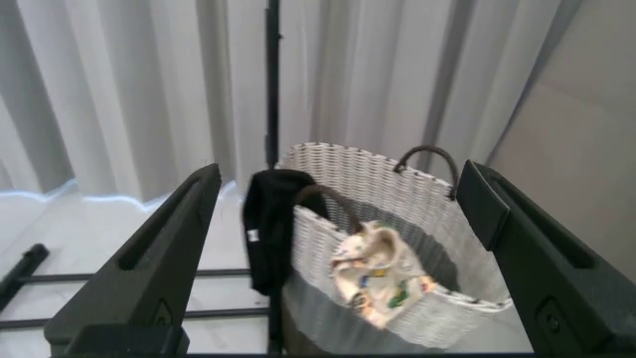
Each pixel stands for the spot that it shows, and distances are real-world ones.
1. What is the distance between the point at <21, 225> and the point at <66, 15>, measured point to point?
68.8 cm.
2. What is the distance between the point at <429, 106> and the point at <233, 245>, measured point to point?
89.9 cm.
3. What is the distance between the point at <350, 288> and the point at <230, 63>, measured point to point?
87.9 cm.
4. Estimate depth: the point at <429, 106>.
125.2 cm.
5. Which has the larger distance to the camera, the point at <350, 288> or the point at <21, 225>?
The point at <21, 225>.
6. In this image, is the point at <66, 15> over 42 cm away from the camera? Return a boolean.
True
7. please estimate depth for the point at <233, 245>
108.6 cm.
